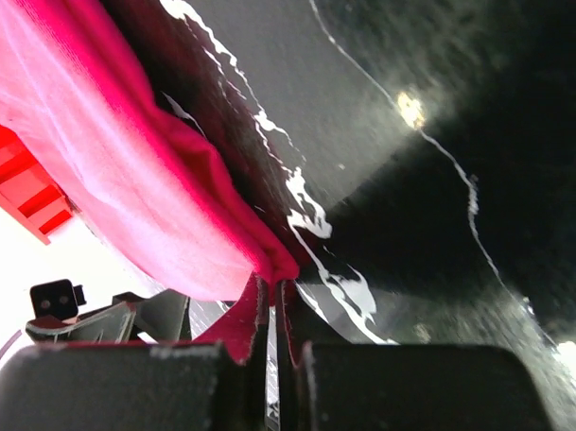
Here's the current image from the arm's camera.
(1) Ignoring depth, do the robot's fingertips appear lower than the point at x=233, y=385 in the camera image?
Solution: No.
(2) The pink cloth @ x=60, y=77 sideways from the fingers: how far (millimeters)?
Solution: Estimate: 71 mm to the left.
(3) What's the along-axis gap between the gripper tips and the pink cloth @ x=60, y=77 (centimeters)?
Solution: Around 3.8 cm forward.
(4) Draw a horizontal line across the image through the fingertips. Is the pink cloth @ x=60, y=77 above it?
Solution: Yes.
